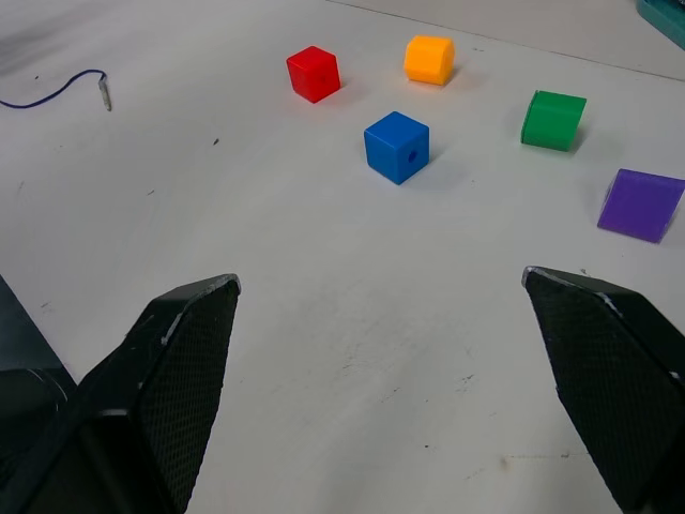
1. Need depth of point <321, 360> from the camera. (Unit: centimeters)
The depth is 19.5 cm.
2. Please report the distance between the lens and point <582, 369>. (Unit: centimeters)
Around 8.0 cm.
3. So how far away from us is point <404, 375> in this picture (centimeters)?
Maybe 18.5 cm.
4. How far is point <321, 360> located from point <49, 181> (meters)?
The distance is about 0.275 m.
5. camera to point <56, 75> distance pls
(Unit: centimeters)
About 44.9 cm.
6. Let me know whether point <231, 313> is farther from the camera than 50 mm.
Yes.
